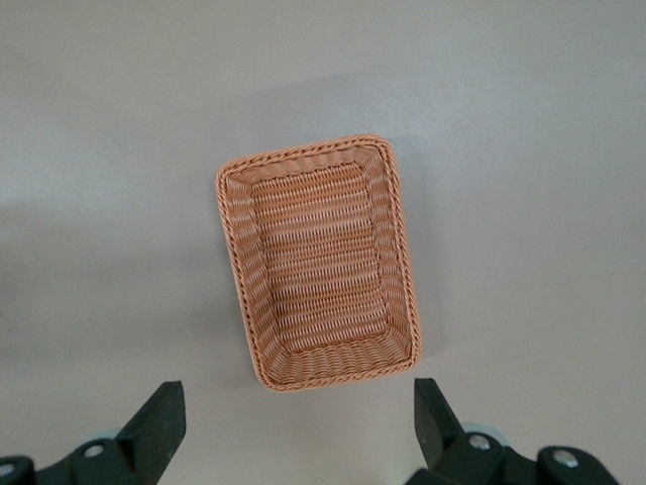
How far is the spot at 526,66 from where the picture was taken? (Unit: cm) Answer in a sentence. Looking through the camera, the spot at 526,66 is about 55.2 centimetres away.
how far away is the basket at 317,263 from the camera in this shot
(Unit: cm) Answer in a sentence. The camera is separated from the basket at 317,263 by 60.0 centimetres.
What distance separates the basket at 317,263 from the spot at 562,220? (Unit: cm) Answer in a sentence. The Euclidean distance from the basket at 317,263 to the spot at 562,220 measures 37.6 centimetres.
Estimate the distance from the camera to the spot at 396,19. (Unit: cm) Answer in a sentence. The spot at 396,19 appears at a camera distance of 54.7 centimetres.
